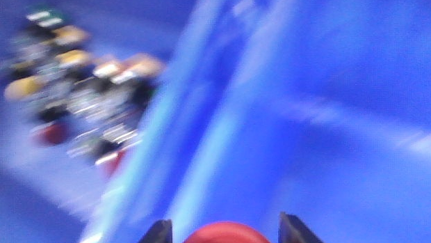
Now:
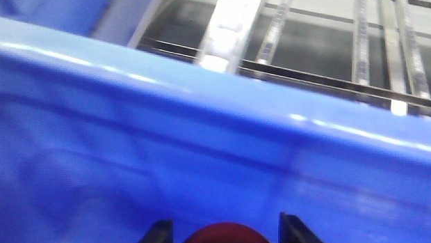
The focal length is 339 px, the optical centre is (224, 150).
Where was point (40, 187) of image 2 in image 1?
[304, 63]
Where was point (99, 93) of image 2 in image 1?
out of view
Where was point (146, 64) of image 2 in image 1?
out of view
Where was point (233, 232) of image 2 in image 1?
moved
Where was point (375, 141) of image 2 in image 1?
out of view
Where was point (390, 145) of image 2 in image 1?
out of view
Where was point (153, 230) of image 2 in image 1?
on the gripper
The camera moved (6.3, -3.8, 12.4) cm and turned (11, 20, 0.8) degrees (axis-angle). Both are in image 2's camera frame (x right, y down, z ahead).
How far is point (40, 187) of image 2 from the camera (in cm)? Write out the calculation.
In image 1: (304, 63)
Lens distortion: small
Corrected for the turn = (304, 63) rotated by (-11, -20, -0.8) degrees = (182, 131)
Parallax in x = 182 − 40 = 142 px
Pixels from centre = 182 − 224 = -42 px
Depth = (focal length × move right − pixels from centre × move ahead) / parallax = (339 × 6.3 − (-42) × 12.4) / 142 = (2135.7 − (-520.8)) / 142 = 2656.5 / 142 = 18.7 cm
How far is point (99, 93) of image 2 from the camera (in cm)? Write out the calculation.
In image 1: out of view, so can't triangulate
Depth by eye ≈ 11.0 cm
